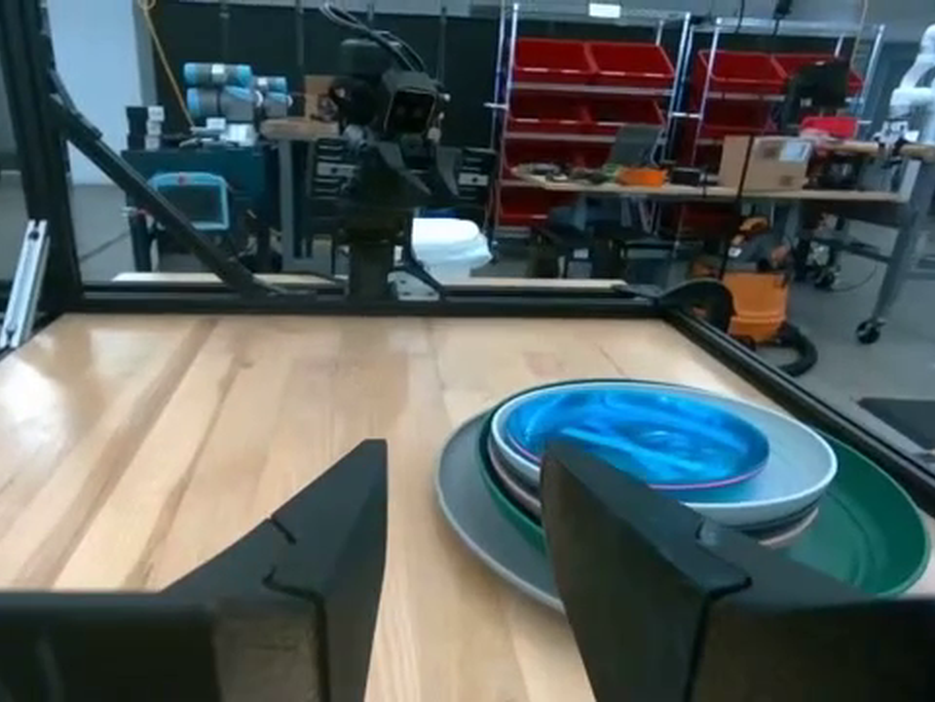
Would the gripper have to move left or right to meet the green plate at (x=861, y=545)? Answer in a sentence. With respect to the fingers, the green plate is located on the right.
Point the gripper at the green plate: going by the camera picture, up or down? Answer in a sentence. To face the green plate head-on, the arm should shift in its camera frame down.
